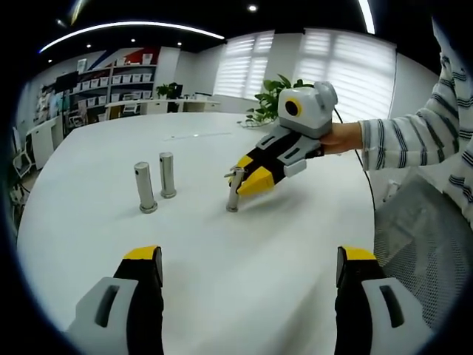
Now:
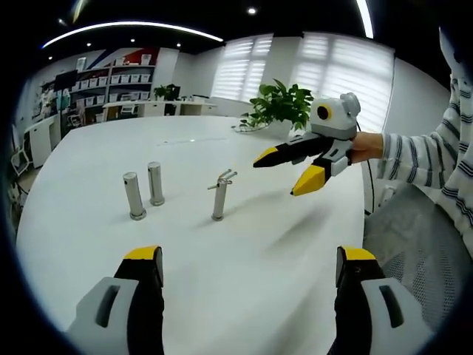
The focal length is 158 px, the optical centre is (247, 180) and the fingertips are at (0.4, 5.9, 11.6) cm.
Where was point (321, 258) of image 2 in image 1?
[326, 253]
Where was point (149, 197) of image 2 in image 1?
[160, 189]
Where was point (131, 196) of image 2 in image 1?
[142, 187]
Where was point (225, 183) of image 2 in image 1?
[242, 171]
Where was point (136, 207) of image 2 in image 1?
[147, 199]
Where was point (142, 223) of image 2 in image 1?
[153, 216]
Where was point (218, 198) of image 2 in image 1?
[233, 188]
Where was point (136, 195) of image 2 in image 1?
[148, 187]
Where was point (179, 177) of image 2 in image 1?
[190, 169]
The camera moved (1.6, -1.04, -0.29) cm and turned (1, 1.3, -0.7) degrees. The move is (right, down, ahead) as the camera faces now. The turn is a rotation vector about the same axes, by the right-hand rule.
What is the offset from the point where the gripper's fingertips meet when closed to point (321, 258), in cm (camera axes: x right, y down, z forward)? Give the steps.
Match in image 1: (326, 253)
Lens distortion: too large to triangulate
Estimated depth ~ 19.3 cm
Right of the camera ~ 11.0 cm
Down from the camera ~ 11.5 cm
From the fingertips = (right, down, depth) - fingertips = (11.0, 11.5, 19.3) - (0.4, 5.9, 11.6) = (10.6, 5.6, 7.7) cm
Between the fingers? no
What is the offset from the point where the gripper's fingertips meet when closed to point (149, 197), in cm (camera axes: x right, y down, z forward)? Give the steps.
Match in image 1: (160, 189)
Lens distortion: too large to triangulate
Estimated depth ~ 22.4 cm
Right of the camera ~ -16.2 cm
Down from the camera ~ 2.7 cm
From the fingertips = (right, down, depth) - fingertips = (-16.2, 2.7, 22.4) - (0.4, 5.9, 11.6) = (-16.6, -3.2, 10.8) cm
Between the fingers? no
